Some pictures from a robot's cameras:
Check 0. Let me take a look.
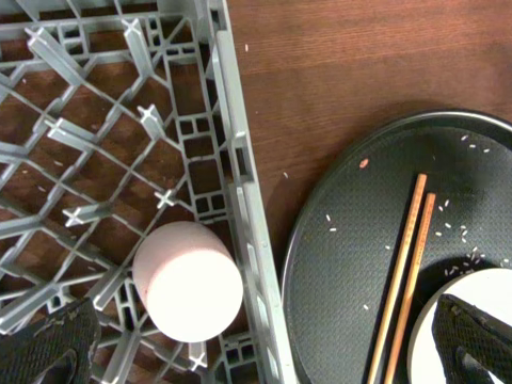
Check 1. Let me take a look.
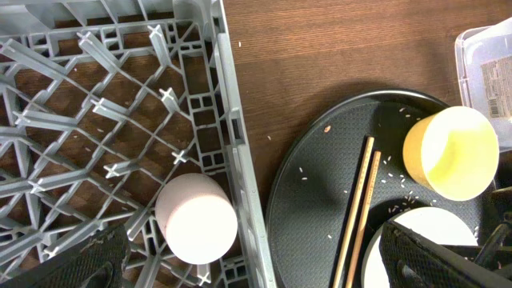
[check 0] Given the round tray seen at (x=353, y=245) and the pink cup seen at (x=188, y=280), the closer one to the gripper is the pink cup.
